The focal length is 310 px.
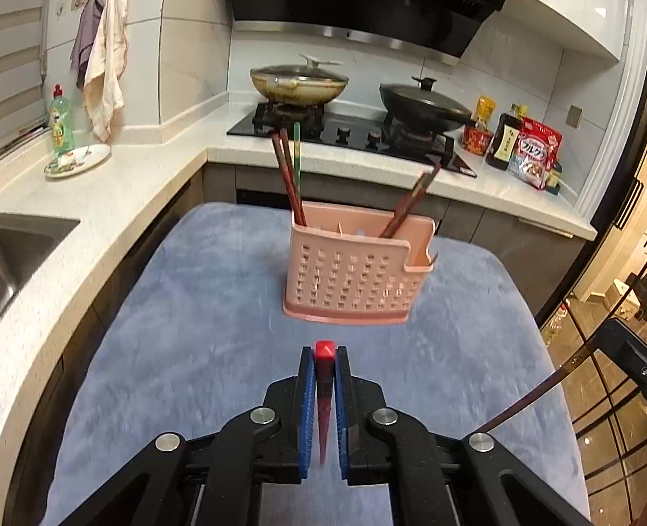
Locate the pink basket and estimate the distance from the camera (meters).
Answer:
(349, 275), 0.379 meters

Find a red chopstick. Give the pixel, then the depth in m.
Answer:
(325, 351), 0.116 m

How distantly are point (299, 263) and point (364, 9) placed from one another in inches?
40.40

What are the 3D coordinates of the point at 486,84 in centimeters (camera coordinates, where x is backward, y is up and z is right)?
(-105.7, 78.3, 70.4)

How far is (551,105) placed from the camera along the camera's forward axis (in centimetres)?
103.2

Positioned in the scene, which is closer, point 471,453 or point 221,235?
point 471,453

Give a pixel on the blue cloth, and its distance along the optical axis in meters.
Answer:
(202, 351), 0.356 meters

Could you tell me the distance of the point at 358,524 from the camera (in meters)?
0.226

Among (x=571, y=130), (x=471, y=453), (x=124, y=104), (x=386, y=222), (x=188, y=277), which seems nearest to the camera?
(x=471, y=453)

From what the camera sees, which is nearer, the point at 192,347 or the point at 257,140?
the point at 192,347

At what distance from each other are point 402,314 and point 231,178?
0.588 m

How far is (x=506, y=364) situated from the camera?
16.08 inches

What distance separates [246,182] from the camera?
0.802m

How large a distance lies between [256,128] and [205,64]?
1.132ft

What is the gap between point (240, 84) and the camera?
1.130 m

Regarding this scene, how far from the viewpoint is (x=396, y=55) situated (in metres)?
1.030

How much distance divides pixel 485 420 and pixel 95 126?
3.586 feet

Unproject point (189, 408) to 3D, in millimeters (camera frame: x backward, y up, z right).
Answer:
(-294, -160, -149)

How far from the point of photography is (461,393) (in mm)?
364

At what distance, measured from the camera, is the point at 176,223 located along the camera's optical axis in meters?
0.628
